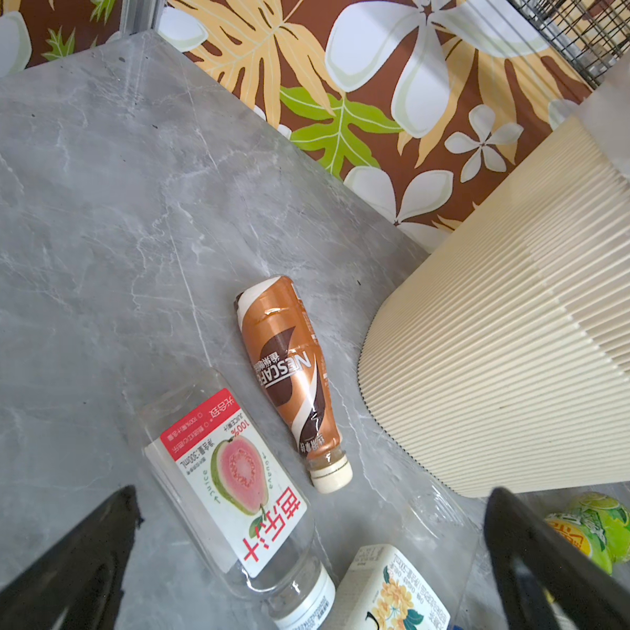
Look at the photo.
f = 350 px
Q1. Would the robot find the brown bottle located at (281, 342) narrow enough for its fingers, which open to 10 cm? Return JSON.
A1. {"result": true}

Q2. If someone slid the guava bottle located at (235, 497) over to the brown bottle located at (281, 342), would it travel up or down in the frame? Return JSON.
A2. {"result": "up"}

